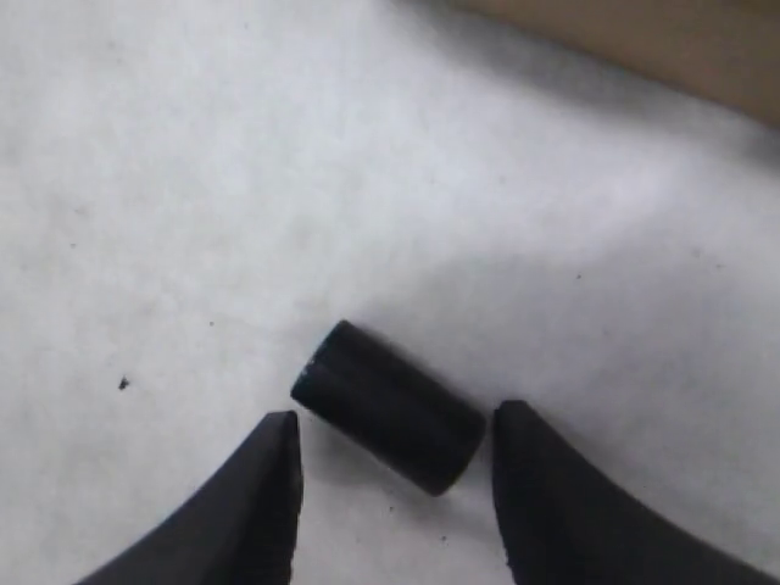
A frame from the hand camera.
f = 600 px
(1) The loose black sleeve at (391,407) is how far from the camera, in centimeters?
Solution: about 11.2 cm
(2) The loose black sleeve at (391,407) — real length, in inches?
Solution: about 1.4 in
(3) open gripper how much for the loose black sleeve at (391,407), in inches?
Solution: about 0.7 in
